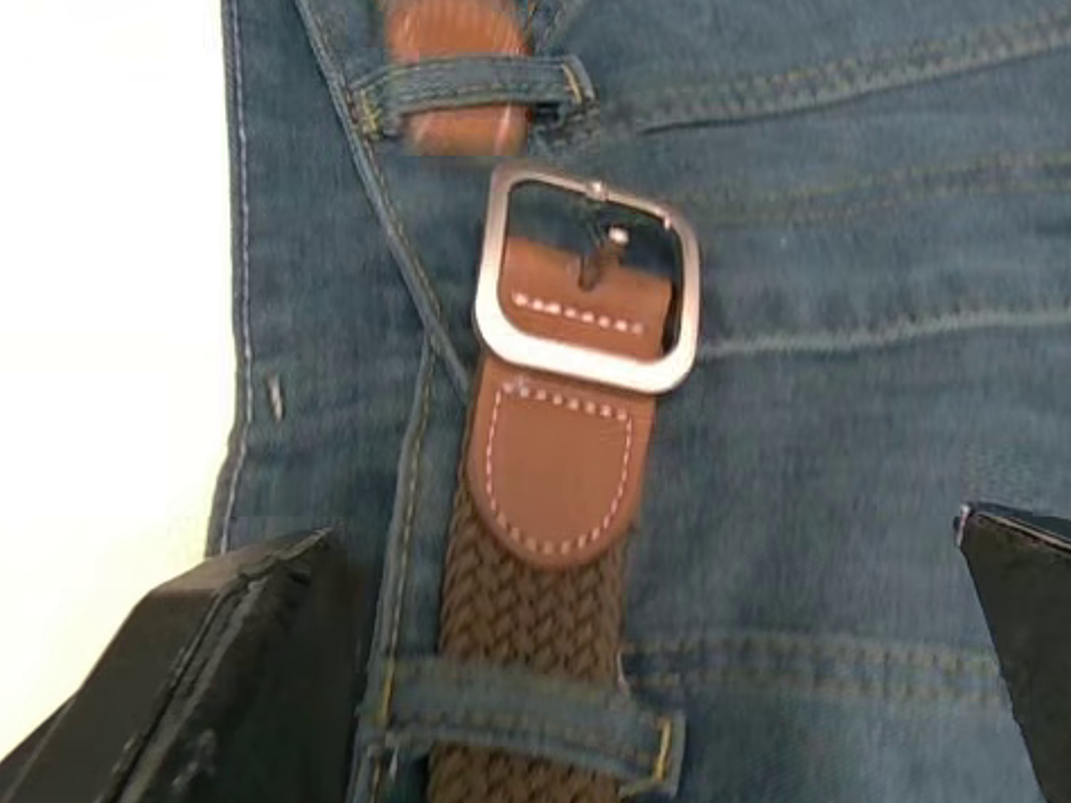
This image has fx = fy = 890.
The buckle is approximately 3.5 cm in width.
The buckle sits 13.3 cm from the camera.
